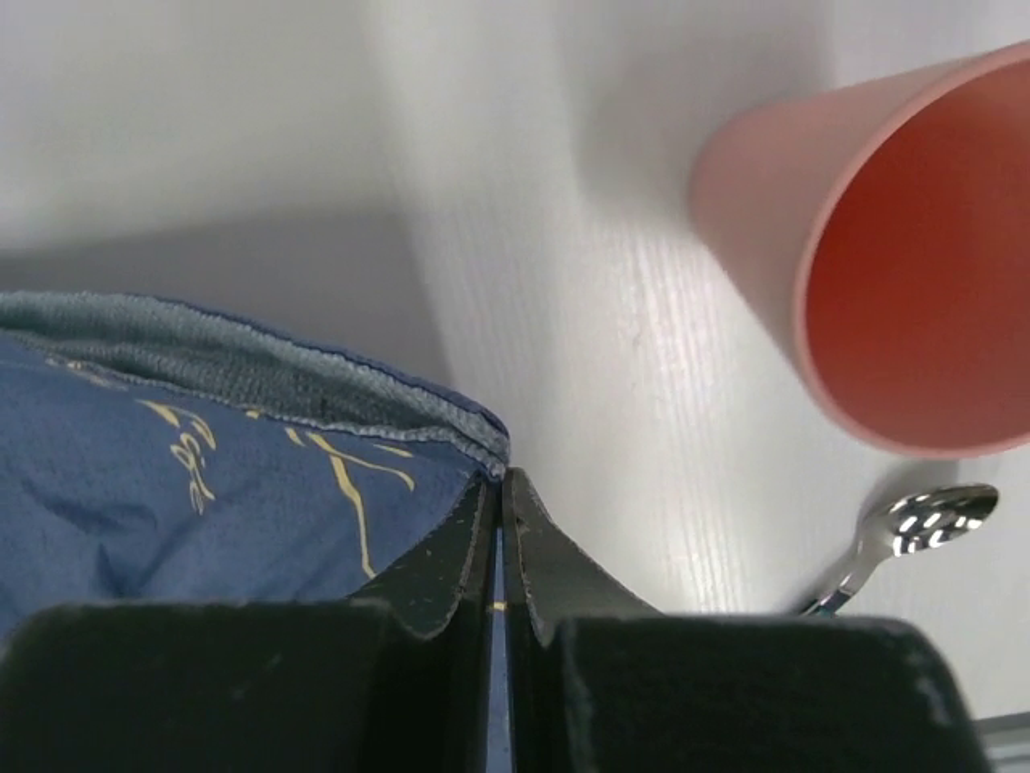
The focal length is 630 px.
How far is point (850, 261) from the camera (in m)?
0.21
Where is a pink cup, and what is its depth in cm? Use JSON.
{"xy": [877, 258], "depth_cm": 19.9}
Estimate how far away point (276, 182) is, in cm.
23.1
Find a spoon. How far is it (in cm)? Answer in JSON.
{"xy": [918, 524], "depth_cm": 28.9}
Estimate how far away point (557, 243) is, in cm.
24.5
